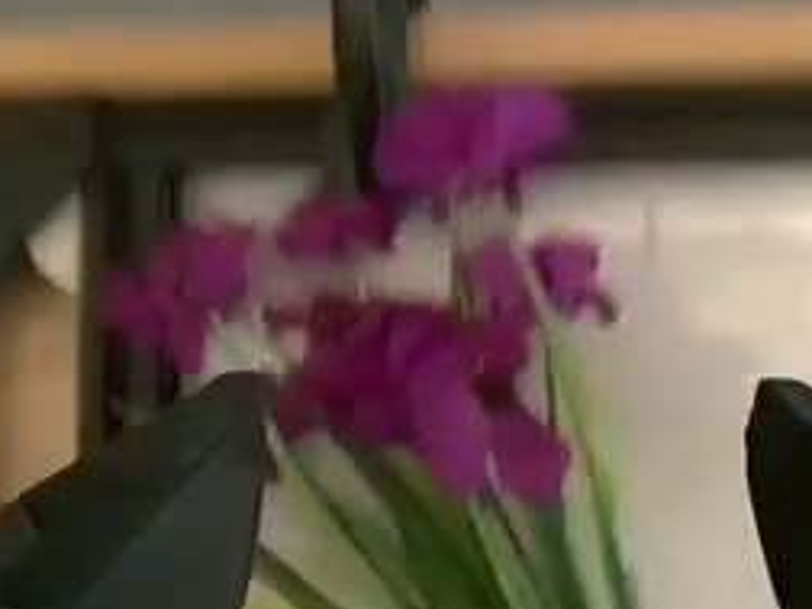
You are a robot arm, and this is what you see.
length (the magenta blossom at (x=462, y=146)):
4 centimeters.
depth of the magenta blossom at (x=462, y=146):
24 centimeters.
